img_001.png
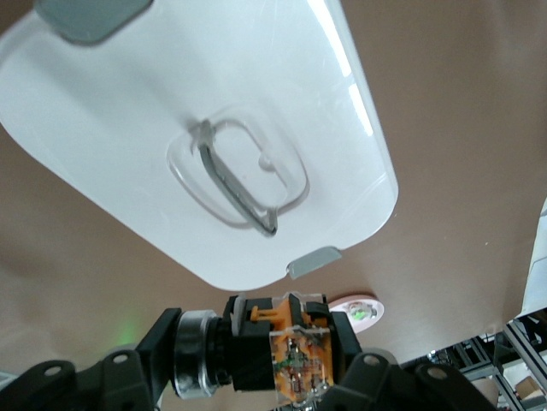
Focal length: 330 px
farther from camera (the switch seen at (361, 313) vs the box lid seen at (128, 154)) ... the switch
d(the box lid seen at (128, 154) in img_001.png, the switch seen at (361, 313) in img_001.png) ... 70 centimeters
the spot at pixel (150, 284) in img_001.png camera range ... 59 centimeters
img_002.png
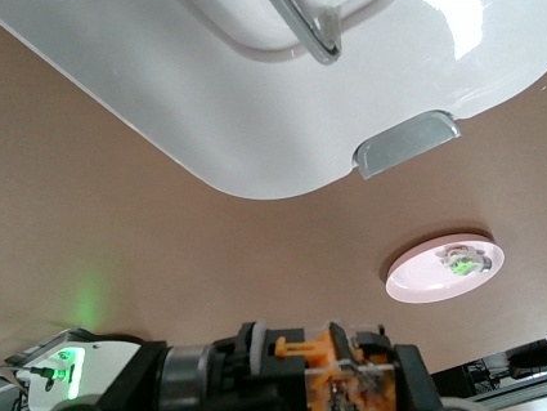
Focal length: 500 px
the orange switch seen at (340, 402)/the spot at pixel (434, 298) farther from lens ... the spot at pixel (434, 298)
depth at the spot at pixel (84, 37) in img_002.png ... 22 centimeters
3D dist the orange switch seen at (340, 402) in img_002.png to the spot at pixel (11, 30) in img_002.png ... 20 centimeters
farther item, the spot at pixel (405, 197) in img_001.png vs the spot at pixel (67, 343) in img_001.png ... the spot at pixel (67, 343) in img_001.png
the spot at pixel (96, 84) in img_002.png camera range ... 24 centimeters
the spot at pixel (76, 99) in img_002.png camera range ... 42 centimeters
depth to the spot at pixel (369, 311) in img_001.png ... 80 centimeters
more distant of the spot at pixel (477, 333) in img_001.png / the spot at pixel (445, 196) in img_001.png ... the spot at pixel (477, 333) in img_001.png
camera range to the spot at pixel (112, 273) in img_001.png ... 55 centimeters
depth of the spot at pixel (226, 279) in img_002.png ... 69 centimeters
